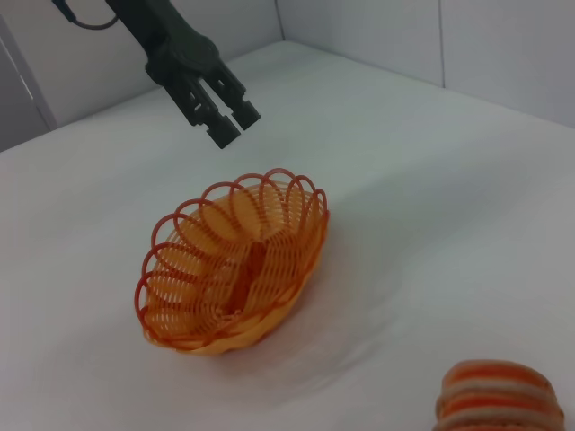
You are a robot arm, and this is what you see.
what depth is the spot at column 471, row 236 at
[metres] About 0.41 m
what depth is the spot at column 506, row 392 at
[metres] About 0.26 m
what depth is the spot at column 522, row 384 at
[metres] About 0.26 m
